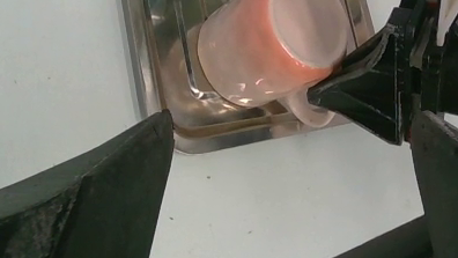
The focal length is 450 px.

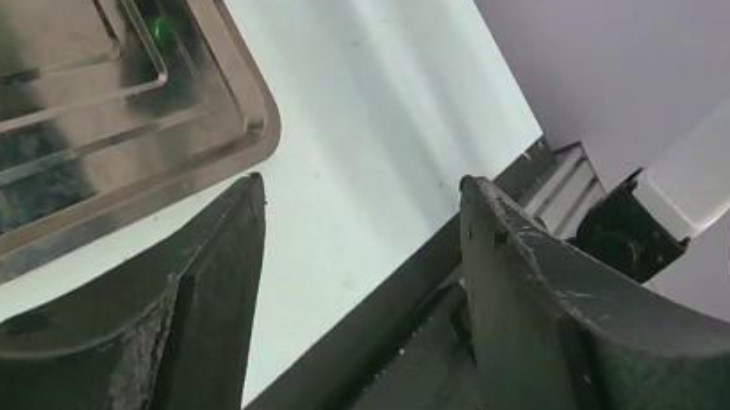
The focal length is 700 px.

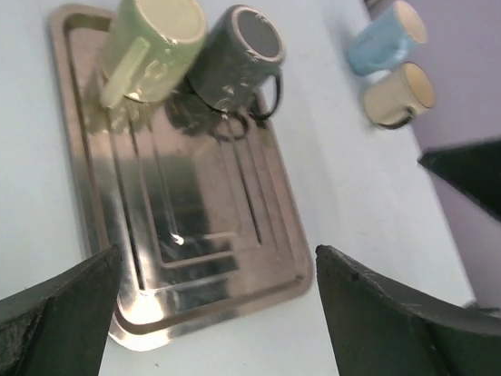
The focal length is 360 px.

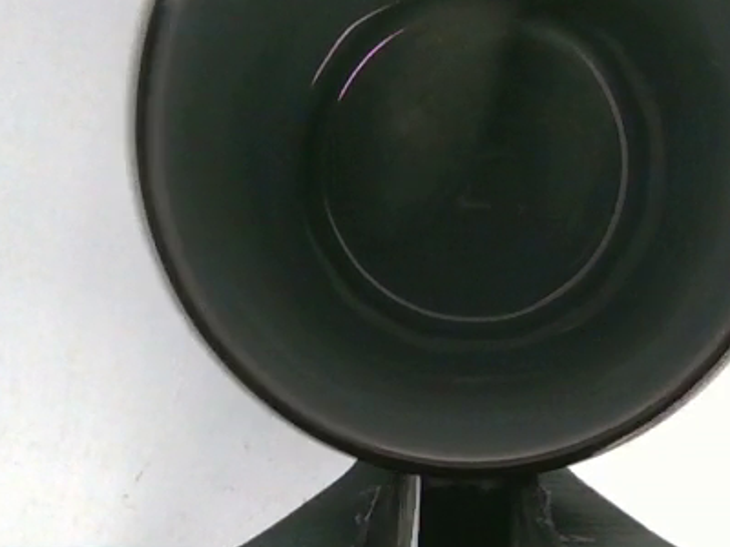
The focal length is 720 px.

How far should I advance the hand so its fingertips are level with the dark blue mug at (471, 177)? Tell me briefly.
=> I'd say 2.1cm.
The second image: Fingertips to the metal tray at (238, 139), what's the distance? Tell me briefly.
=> It measures 28.6cm.
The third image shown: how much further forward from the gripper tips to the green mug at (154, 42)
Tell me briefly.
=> Looks like 23.2cm.
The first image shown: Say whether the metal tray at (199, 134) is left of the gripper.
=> yes
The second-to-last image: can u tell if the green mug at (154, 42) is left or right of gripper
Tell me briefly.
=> Left, judging by the image.
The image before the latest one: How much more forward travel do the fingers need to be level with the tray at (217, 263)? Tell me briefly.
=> About 11.4cm, forward only.
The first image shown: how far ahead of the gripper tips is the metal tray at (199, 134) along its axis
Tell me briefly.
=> Approximately 9.4cm.
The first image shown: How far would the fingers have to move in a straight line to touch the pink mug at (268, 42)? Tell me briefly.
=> 14.7cm from the fingertips.
